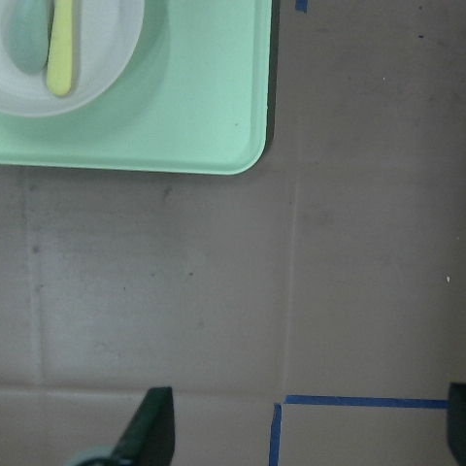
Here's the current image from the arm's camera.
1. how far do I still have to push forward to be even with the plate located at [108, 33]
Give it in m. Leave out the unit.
0.254
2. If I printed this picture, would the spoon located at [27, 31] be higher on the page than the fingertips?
Yes
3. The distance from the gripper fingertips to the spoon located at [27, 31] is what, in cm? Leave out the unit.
39.1
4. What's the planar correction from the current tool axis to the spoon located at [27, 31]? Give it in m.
0.226 to the left, 0.207 up
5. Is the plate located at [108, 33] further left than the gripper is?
Yes
